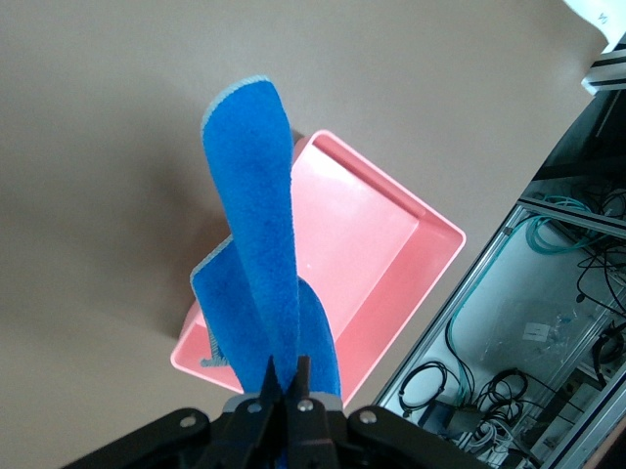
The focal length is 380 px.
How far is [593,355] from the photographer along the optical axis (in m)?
1.739

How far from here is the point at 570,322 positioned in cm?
164.3

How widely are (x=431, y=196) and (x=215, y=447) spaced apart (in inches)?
20.75

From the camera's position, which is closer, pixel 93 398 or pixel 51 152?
pixel 51 152

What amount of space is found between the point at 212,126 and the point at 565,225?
5.492ft

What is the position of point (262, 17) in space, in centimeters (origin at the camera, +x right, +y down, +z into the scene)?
(-6.2, -25.9, 44.3)

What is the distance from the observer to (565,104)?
1.876 feet

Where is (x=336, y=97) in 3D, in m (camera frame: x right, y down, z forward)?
(0.028, -0.181, 0.491)

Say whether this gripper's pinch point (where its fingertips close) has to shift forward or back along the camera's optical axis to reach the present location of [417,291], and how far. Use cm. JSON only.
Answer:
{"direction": "forward", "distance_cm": 34.5}

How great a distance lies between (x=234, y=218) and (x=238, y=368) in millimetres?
73

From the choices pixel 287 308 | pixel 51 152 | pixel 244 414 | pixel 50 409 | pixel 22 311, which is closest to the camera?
pixel 244 414

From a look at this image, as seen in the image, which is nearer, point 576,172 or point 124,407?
point 124,407

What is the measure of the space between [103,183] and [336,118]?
0.303 metres

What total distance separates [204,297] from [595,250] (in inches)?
70.81

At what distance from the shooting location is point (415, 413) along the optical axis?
1.583 metres

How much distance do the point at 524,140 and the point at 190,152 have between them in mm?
489

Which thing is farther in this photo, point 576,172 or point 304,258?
point 576,172

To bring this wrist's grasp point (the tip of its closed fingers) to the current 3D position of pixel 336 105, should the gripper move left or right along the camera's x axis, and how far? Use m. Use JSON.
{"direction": "right", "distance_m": 0.039}

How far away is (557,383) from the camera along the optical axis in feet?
5.719

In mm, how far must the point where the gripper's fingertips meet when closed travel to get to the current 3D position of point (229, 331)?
36

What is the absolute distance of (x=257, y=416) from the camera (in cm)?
11.1

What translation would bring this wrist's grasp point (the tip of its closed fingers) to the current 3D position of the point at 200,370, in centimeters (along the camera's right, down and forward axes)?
(-12.7, 10.2, 28.8)

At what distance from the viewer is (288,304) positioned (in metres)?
0.142

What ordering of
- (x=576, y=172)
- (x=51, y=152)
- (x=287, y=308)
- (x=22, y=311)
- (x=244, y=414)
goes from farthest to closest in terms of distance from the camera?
(x=576, y=172) > (x=22, y=311) > (x=51, y=152) > (x=287, y=308) > (x=244, y=414)

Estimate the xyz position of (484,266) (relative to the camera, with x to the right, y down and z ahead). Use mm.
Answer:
(650, 116, 1446)

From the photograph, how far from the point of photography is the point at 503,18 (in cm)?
51.0

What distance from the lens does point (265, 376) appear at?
0.457ft
